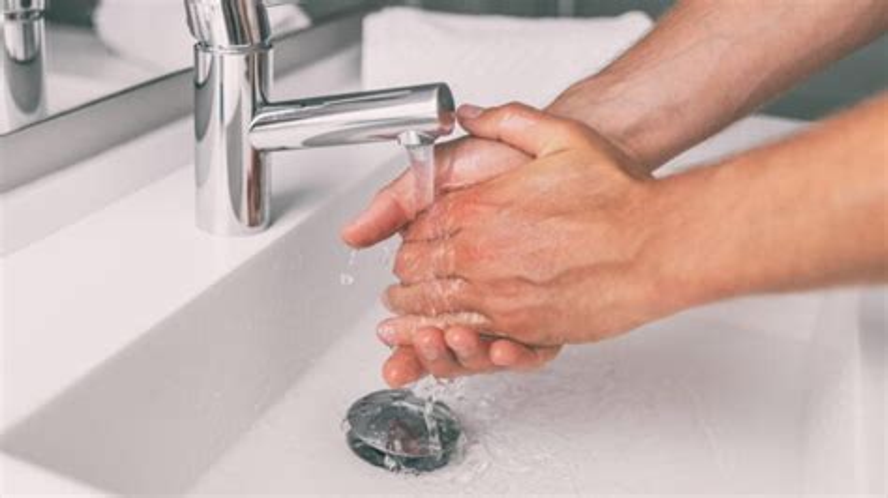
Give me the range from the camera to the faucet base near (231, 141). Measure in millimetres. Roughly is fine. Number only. 973
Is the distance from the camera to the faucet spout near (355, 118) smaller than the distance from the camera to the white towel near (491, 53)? yes
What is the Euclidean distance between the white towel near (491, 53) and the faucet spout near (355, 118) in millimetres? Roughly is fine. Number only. 333
